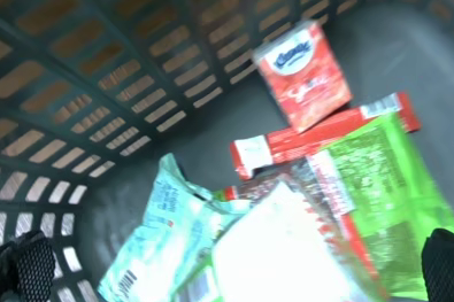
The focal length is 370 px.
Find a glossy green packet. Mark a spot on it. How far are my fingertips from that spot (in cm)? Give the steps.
Where the fingertips would meet: at (235, 250), depth ~ 9.5 cm
Glossy green packet: at (401, 208), depth ~ 26.4 cm
Forward = object depth - fingertip depth = 26.4 - 9.5 = 16.9 cm
Right of the fingertips ~ 11.6 cm
Down from the fingertips ~ 3.1 cm
Distance = sqrt(forward**2 + right**2 + down**2) = sqrt(16.9**2 + 11.6**2 + 3.1**2) = 20.7 cm
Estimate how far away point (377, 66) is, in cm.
32.2
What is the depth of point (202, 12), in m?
0.218
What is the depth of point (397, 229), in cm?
26.1
